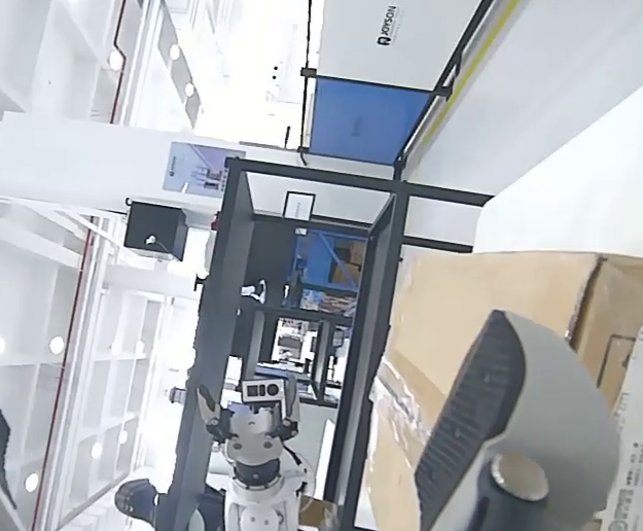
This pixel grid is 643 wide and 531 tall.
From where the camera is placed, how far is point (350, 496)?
0.94 metres

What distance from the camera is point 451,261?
0.35 metres

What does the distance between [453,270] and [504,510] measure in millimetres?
277

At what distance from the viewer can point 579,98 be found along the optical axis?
195.9cm

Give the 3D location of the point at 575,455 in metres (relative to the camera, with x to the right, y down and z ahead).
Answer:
(0.039, 0.029, 0.079)

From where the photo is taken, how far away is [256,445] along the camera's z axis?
1.979 ft

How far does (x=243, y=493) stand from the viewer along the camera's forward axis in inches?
24.63

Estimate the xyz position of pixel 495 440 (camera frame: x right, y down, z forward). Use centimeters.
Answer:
(2.7, 2.8, 7.9)

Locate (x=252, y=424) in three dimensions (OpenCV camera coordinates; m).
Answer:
(-0.087, 0.203, 0.608)

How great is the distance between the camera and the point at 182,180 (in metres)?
3.75

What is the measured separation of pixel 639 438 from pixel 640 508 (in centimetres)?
2.7

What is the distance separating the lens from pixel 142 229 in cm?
390.2

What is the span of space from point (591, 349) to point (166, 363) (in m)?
6.76

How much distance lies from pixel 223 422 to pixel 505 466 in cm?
57.1

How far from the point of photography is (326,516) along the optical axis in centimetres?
104.6

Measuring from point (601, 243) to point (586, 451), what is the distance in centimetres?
45.9

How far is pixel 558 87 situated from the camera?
2144 mm
